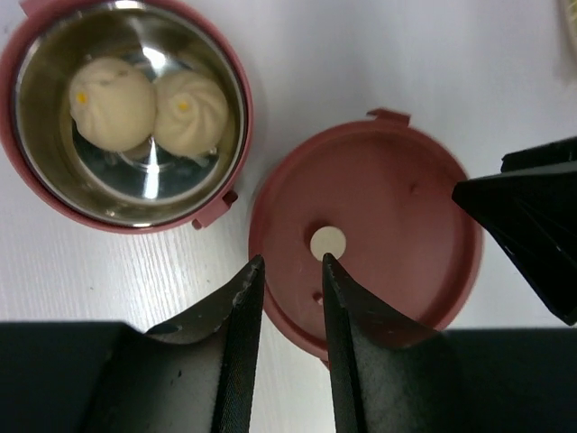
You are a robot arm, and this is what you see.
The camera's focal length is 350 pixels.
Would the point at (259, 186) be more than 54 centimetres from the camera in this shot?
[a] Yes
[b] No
b
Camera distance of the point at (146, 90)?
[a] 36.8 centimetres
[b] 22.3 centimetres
b
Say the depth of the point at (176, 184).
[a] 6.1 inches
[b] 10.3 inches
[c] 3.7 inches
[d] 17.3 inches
b
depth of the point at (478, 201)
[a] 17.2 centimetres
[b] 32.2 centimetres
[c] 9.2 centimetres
a
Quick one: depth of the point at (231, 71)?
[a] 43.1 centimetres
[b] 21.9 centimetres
b
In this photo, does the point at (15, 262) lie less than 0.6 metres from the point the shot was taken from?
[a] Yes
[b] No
a
